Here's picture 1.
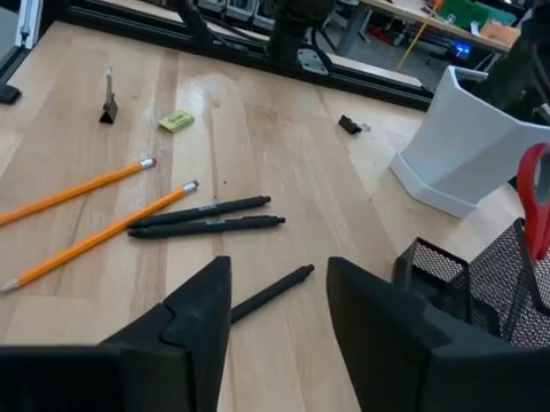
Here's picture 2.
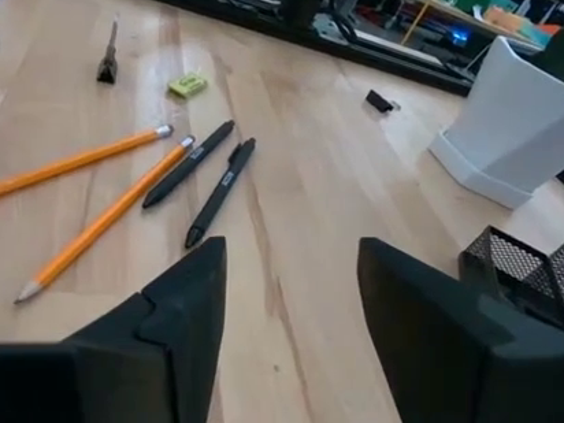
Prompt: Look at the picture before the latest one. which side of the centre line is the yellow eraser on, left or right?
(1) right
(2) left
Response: 2

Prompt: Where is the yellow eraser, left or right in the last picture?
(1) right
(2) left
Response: 2

